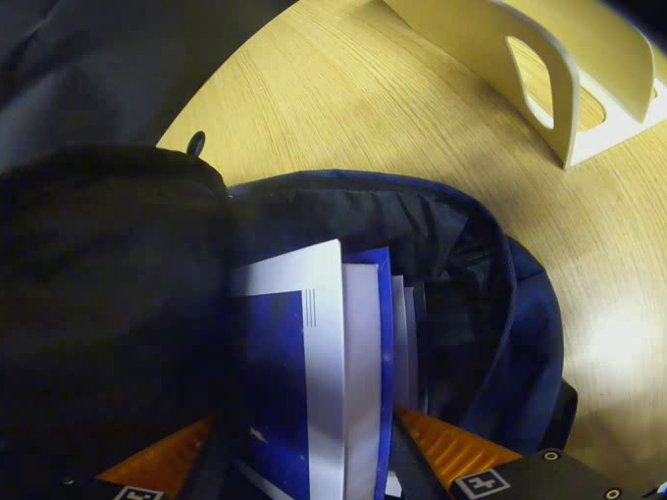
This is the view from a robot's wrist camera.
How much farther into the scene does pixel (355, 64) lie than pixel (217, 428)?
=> 6.8 in.
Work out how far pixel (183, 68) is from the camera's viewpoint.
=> 15.8 in.
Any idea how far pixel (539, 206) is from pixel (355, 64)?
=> 9.2 in.
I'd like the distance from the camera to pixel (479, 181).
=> 8.6 in.
